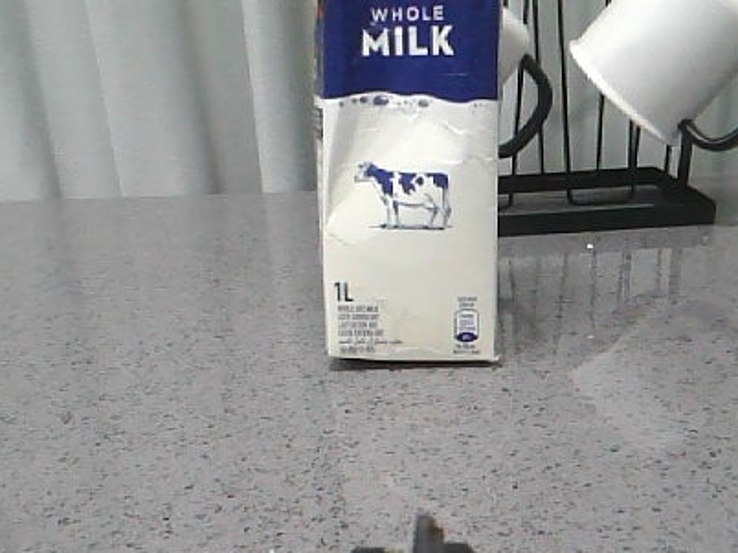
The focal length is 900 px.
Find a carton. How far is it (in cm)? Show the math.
Position in the image: (406, 101)
Edges: (318, 180), (496, 180)
Size in the image = 496 - 318 = 178 px
Real size ≈ 7.1 cm
Distance = focal length * real size / size in the image = 900 * 7.1 / 178 = 35.9 cm
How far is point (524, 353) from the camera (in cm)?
40.5
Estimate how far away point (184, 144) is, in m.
0.745
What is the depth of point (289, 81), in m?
0.717
